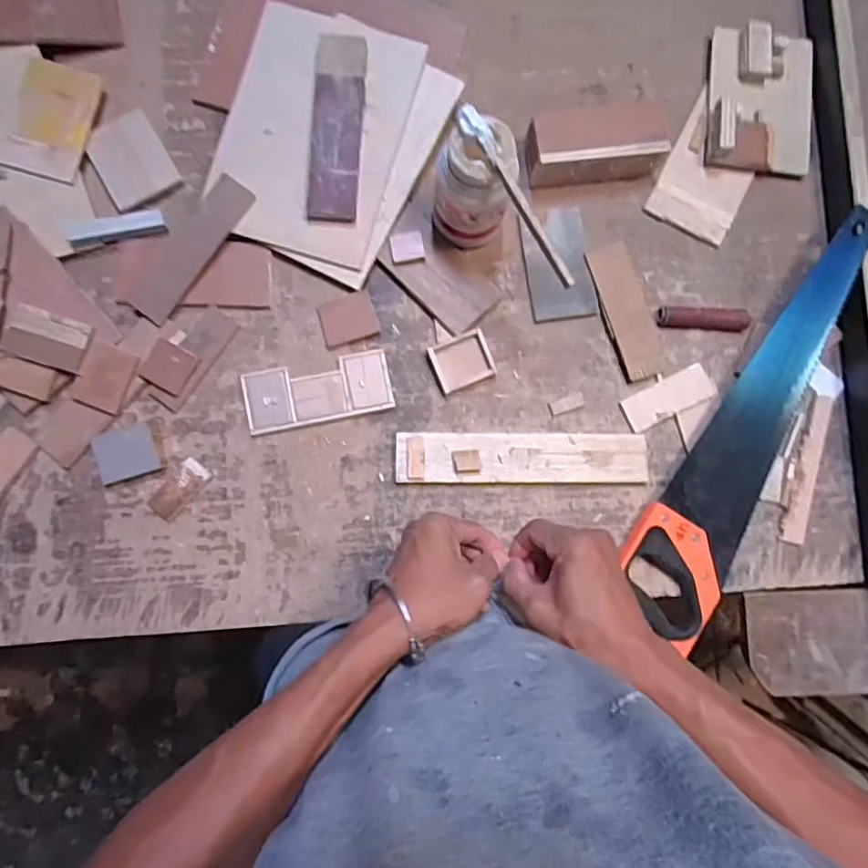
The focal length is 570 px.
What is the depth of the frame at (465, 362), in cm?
62.3
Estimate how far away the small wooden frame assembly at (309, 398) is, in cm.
61.2
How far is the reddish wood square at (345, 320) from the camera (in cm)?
62.2
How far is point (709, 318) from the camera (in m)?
0.626
